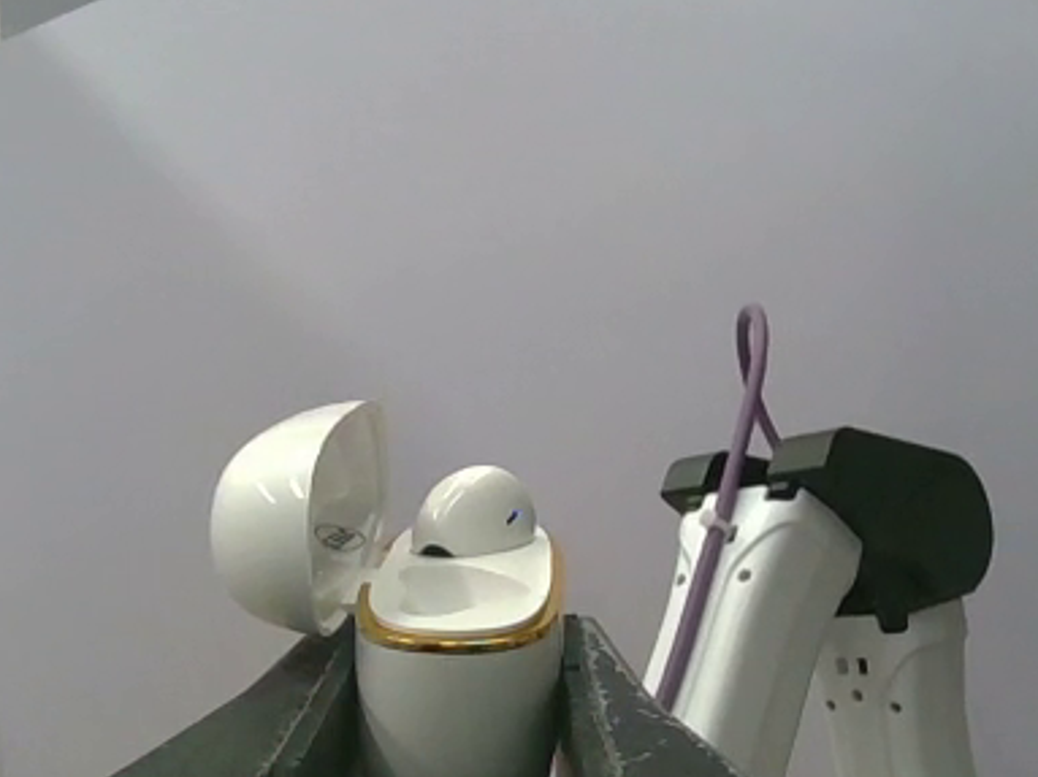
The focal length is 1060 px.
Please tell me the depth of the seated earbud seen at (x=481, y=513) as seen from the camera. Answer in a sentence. In this image, the depth of the seated earbud seen at (x=481, y=513) is roughly 12.9 centimeters.
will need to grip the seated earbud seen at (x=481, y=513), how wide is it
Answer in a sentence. The estimated width of the seated earbud seen at (x=481, y=513) is 1.4 centimeters.
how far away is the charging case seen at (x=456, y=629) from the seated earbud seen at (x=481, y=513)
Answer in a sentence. Between the seated earbud seen at (x=481, y=513) and the charging case seen at (x=456, y=629), the distance is 2.2 centimeters.
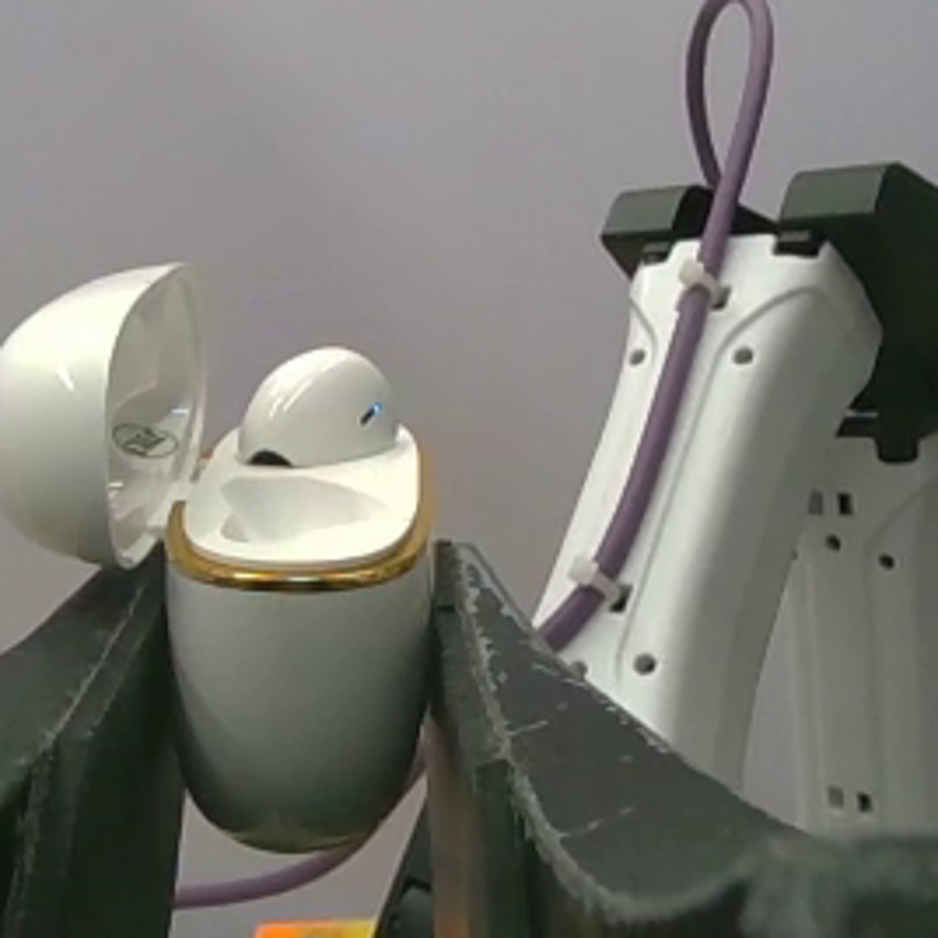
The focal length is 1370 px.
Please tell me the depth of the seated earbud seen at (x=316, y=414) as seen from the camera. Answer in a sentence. In this image, the depth of the seated earbud seen at (x=316, y=414) is roughly 12.9 centimeters.
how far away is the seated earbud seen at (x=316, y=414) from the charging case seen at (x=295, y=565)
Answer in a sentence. Between the charging case seen at (x=295, y=565) and the seated earbud seen at (x=316, y=414), the distance is 2.1 centimeters.
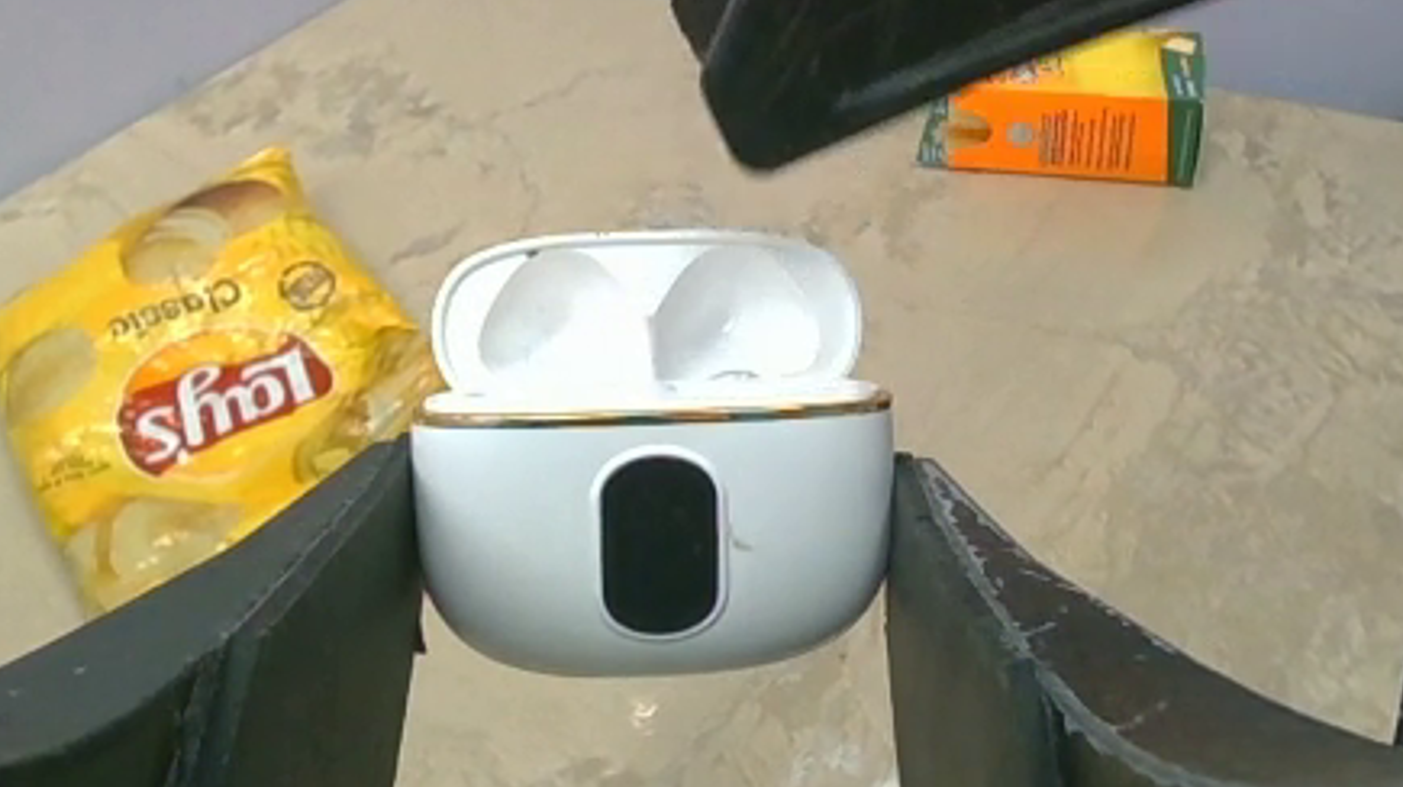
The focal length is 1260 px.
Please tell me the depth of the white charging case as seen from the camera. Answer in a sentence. In this image, the depth of the white charging case is roughly 12.9 centimeters.
